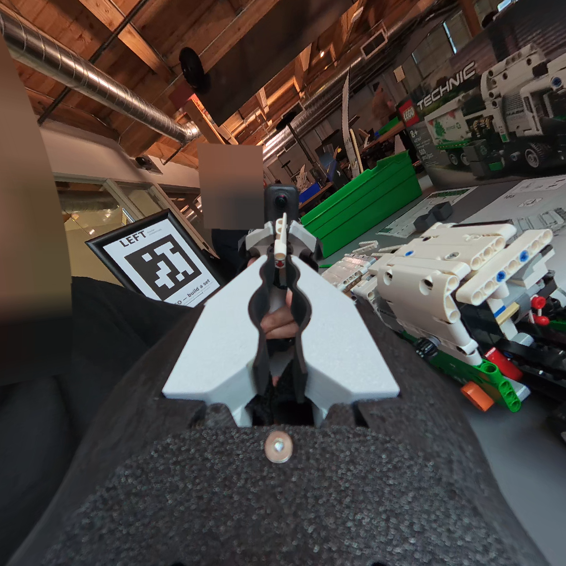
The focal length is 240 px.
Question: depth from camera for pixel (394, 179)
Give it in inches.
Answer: 20.7 in.

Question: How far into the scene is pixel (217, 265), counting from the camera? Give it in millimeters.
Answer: 1159 mm.

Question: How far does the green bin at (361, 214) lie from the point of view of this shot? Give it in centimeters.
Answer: 55.9 cm.

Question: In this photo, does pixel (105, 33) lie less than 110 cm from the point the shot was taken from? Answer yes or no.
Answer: No.

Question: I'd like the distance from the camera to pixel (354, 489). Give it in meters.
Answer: 0.044 m.

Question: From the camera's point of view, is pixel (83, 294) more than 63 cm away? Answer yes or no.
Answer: No.

